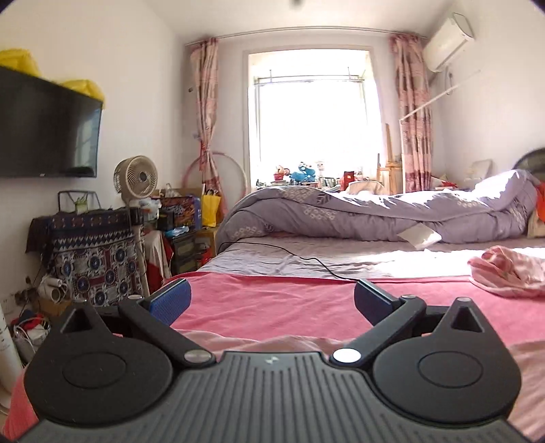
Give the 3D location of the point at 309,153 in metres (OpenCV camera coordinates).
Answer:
(0.452, -0.884, 3.258)

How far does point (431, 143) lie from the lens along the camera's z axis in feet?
7.07

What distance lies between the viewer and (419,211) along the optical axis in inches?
40.14

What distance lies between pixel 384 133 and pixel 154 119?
7.589 feet

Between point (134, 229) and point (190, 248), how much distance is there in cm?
72.3

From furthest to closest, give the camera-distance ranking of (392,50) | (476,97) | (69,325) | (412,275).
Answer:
(392,50), (476,97), (412,275), (69,325)

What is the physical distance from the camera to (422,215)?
100.6 centimetres

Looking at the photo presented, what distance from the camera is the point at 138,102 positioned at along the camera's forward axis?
1.78 meters

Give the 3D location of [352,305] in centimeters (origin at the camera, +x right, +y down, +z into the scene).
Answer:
(13.7, 15.0, 41.7)

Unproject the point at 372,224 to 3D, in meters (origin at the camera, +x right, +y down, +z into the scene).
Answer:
(0.419, 0.017, 1.039)

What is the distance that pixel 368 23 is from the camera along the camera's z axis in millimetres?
2100

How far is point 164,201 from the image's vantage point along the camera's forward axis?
1.89 metres

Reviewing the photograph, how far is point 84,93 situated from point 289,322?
161.2 cm

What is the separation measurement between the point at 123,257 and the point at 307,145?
264.4cm

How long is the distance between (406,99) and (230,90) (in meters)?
1.92

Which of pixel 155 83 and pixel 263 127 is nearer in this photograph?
pixel 155 83

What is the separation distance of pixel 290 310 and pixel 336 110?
10.591 feet

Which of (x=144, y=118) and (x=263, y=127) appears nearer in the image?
(x=144, y=118)

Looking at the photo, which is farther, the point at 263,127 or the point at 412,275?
the point at 263,127

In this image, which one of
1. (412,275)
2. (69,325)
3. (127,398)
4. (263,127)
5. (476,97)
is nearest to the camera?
(127,398)

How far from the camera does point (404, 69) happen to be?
215.2 centimetres

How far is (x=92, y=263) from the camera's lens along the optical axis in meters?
1.07

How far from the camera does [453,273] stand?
0.53 m
